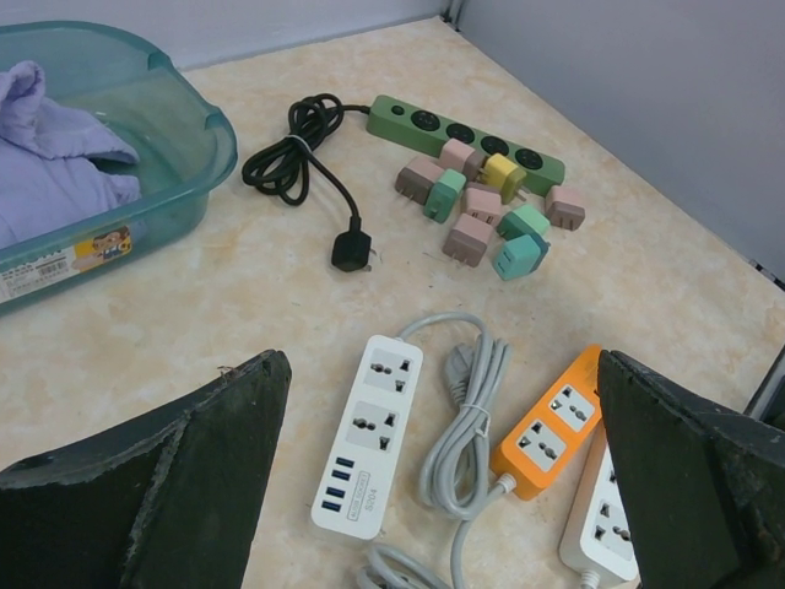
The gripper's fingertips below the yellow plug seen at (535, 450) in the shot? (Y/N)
N

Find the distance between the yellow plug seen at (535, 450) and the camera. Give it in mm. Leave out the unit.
422

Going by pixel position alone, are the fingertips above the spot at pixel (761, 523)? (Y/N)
Y

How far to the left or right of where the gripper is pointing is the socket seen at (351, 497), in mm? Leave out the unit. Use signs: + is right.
-62

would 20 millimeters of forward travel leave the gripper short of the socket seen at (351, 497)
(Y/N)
Y

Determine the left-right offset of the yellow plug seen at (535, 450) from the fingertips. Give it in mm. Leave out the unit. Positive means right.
74

